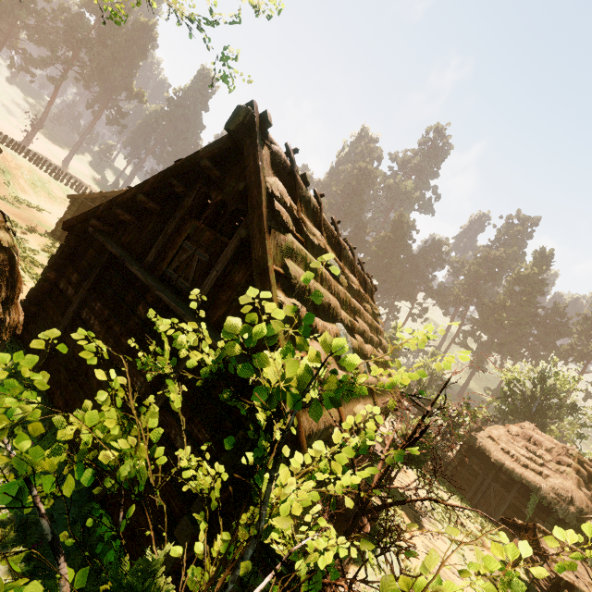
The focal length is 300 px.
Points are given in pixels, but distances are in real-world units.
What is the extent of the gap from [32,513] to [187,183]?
6.95m

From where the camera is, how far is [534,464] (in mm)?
17391

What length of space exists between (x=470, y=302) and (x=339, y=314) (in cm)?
6459

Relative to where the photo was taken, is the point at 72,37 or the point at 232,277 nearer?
the point at 232,277

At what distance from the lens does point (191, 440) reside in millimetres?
4973

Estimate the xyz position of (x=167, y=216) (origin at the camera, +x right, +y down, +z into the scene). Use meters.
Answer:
(-3.22, -1.99, 7.45)

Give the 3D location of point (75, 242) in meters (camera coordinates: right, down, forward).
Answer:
(-6.08, -1.47, 8.16)

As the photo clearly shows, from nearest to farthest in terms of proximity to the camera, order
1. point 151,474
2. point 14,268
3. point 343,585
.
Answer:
point 151,474
point 343,585
point 14,268

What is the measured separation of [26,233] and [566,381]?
152ft

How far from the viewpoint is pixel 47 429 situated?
5.89 meters

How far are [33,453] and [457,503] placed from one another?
21.9 metres

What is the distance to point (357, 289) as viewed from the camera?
1172cm

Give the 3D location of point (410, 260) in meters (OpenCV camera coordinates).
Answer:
(24.80, -7.73, 64.25)

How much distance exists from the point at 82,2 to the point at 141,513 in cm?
8245

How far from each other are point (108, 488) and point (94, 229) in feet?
24.4

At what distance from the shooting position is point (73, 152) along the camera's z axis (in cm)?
6619

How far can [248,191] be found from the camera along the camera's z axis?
18.6 feet

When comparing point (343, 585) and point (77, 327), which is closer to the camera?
point (343, 585)

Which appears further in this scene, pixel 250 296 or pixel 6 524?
pixel 6 524

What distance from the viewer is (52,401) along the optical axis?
22.5 ft

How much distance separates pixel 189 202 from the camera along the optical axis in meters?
7.07

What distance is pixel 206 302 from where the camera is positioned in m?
6.12

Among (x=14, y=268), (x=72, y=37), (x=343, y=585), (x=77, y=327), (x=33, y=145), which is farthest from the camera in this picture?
(x=33, y=145)
